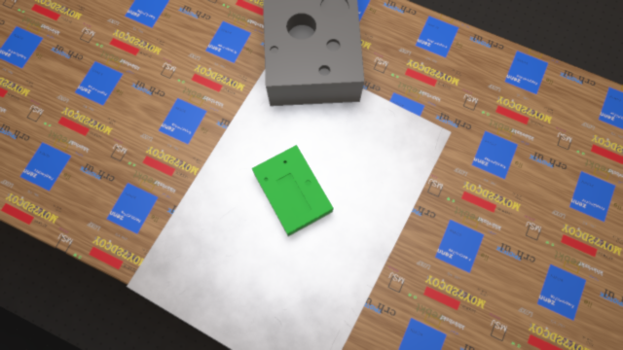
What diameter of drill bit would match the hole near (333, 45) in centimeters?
2.0

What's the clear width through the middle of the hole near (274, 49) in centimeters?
1.3

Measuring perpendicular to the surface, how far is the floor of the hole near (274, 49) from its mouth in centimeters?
0.5

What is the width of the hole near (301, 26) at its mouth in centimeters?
4.4

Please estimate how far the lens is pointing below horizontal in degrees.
75

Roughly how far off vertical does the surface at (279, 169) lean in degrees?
90

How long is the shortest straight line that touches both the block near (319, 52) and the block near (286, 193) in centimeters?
7.3

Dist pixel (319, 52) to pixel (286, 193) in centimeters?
20.7

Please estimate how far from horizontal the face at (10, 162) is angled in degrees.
0

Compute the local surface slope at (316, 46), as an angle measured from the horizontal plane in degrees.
0

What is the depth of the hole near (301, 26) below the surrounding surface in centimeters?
3.1

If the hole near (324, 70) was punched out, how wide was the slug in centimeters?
1.7

